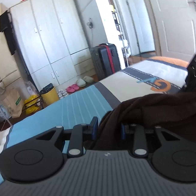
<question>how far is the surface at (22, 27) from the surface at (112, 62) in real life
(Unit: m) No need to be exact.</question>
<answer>1.4 meters</answer>
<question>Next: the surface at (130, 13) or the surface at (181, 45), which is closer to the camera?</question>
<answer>The surface at (181, 45)</answer>
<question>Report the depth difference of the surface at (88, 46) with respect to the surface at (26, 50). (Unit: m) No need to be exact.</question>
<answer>0.4 meters</answer>
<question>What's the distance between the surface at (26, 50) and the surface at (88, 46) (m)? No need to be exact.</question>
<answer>1.0 meters</answer>
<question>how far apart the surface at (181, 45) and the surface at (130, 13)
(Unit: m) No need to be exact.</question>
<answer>1.4 meters</answer>
